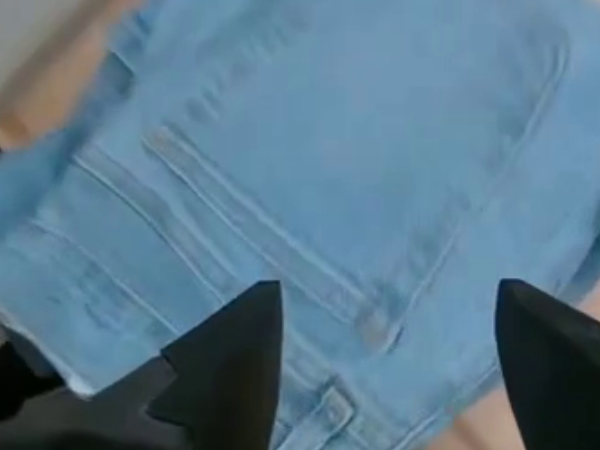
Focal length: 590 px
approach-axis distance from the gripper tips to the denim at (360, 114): 187 millimeters
